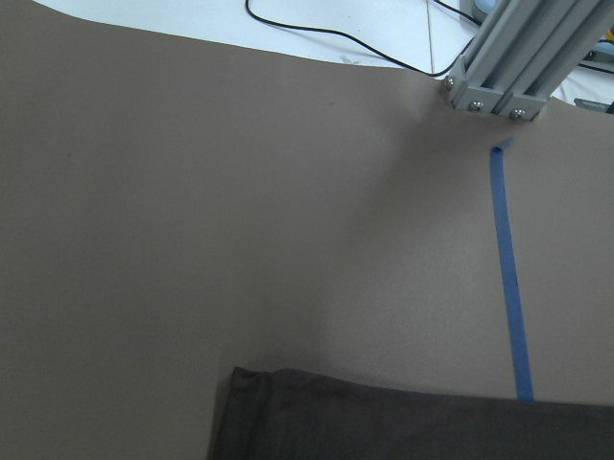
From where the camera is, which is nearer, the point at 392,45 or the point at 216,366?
the point at 216,366

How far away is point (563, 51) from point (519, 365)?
7.82 inches

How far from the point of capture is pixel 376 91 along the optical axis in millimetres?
332

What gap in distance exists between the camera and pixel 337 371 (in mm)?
238

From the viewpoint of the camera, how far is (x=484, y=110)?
1.083 ft

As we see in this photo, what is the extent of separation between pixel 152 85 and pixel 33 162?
90 mm

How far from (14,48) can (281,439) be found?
30.3 cm

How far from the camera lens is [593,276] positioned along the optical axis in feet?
0.946

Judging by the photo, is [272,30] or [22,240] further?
[272,30]

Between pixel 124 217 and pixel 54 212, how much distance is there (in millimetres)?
38

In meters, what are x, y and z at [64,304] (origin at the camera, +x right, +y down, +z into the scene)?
(-0.126, 0.037, 0.231)

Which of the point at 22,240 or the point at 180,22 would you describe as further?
the point at 180,22

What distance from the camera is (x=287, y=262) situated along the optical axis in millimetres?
261

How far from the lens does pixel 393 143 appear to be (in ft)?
1.025

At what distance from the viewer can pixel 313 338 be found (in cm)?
24.3

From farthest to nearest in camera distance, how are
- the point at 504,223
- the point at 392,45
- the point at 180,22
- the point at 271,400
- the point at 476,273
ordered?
the point at 392,45 → the point at 180,22 → the point at 504,223 → the point at 476,273 → the point at 271,400

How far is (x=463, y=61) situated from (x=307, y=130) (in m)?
0.124

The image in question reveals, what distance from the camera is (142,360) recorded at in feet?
0.739

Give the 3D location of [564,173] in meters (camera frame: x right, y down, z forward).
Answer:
(0.187, -0.043, 0.324)

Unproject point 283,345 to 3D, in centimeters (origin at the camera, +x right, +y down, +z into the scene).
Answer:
(-1.3, 6.1, 23.9)

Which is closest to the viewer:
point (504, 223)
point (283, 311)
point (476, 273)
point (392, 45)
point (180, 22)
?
point (283, 311)

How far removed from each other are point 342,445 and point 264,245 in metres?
0.115

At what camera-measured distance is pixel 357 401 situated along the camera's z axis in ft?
0.761
